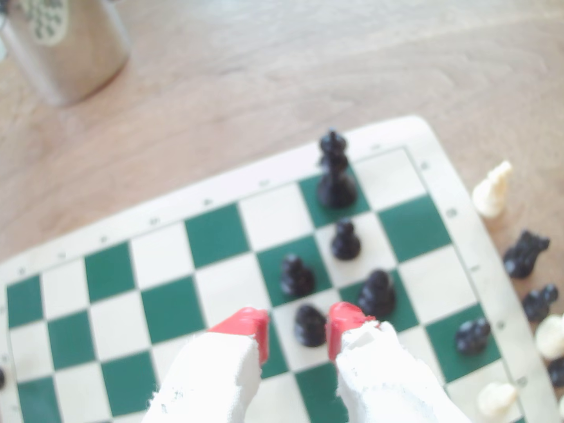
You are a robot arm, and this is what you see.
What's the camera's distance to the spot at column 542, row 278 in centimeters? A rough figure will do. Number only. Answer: 25
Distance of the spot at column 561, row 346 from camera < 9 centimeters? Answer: No
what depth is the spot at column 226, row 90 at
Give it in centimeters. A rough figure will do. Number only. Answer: 35
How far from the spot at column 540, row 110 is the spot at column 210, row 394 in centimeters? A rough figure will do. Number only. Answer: 32
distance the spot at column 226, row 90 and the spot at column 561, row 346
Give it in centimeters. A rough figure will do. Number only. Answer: 29
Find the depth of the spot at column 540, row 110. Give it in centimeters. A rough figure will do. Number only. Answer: 31
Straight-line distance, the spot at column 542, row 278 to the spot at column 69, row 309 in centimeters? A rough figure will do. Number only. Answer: 30
